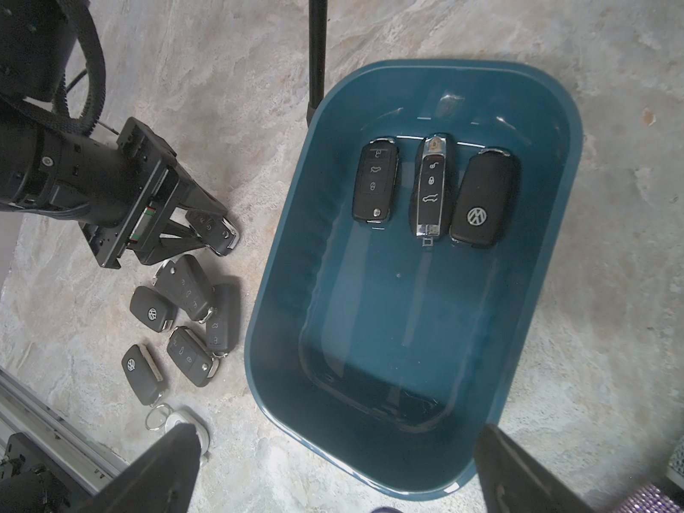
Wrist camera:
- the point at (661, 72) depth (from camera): 8.1 inches.
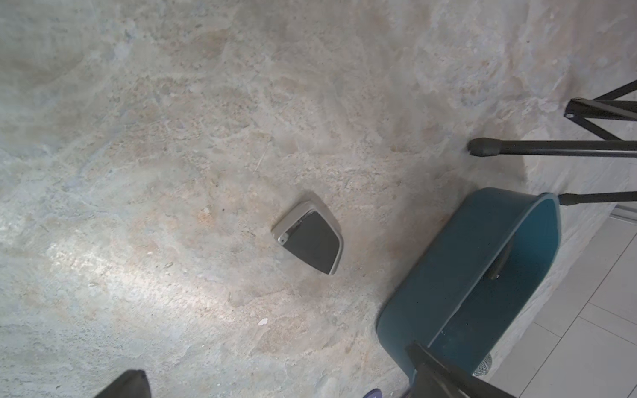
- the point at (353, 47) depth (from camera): 8.4 inches.
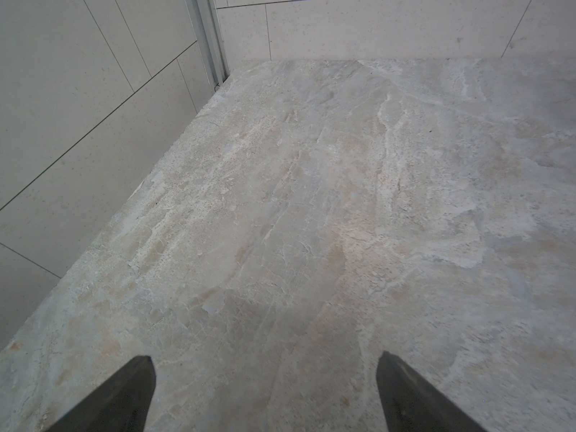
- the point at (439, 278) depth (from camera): 6.6 inches.
